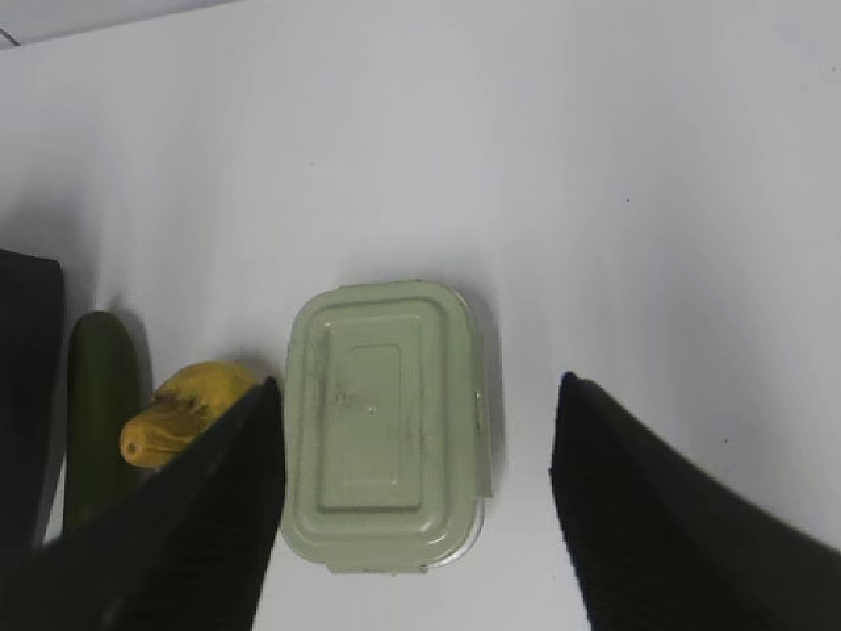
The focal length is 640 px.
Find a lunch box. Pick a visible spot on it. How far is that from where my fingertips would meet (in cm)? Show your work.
Where the fingertips would meet: pixel (417, 426), depth ≈ 12.1 cm
Lunch box: pixel (385, 425), depth ≈ 32.0 cm
Ahead = object depth − fingertip depth = 32.0 − 12.1 = 19.9 cm
Right of the fingertips ≈ -1.8 cm
Down from the fingertips ≈ 4.1 cm
Straight-line distance = √(ahead² + right² + down²) = √(19.9² + (-1.8)² + 4.1²) = 20.4 cm
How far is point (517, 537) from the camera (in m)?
0.343
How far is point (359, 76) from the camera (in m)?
0.471
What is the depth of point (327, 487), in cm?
31.7
